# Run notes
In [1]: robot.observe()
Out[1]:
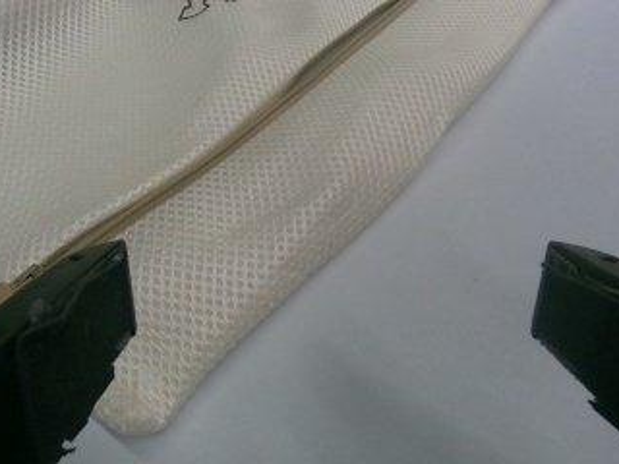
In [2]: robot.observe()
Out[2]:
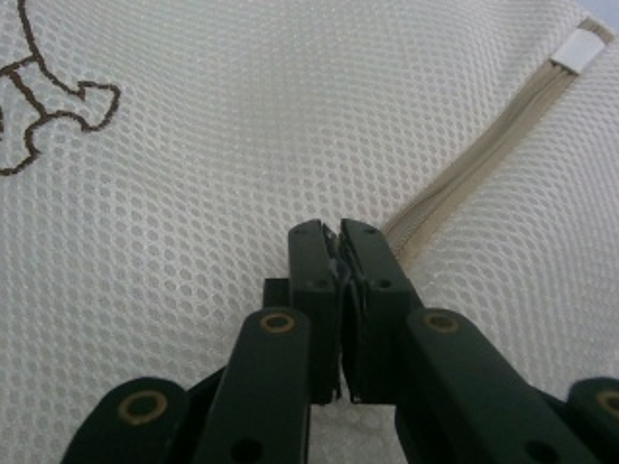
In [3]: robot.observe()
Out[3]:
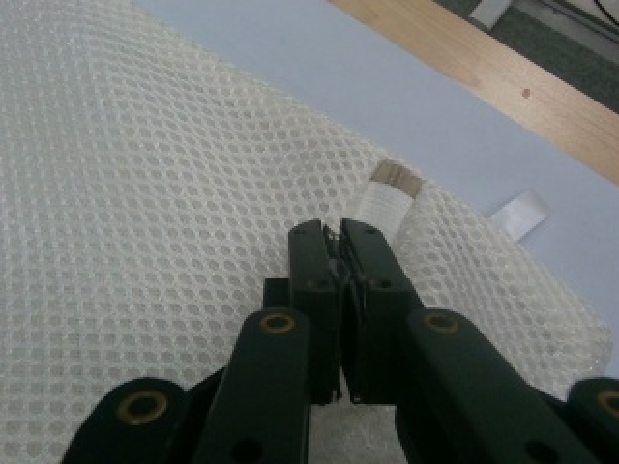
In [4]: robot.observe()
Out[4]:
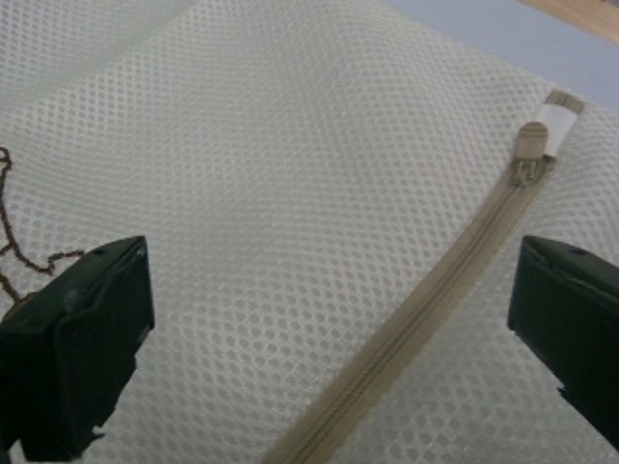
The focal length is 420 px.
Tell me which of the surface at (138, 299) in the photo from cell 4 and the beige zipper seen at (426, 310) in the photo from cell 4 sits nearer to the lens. the surface at (138, 299) in the photo from cell 4
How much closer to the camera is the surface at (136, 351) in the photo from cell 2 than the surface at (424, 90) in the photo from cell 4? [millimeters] 89 mm
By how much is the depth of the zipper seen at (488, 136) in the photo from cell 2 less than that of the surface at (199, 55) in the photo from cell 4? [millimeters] 39 mm
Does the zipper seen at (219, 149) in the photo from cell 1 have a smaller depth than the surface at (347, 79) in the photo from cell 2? no
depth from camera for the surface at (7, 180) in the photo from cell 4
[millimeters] approximately 150 mm
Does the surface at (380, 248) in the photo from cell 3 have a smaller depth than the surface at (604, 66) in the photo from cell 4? yes
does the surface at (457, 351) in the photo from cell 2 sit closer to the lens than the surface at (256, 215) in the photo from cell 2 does yes
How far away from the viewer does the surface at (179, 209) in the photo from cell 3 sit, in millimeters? approximately 95 mm
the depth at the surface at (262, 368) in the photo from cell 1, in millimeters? approximately 150 mm
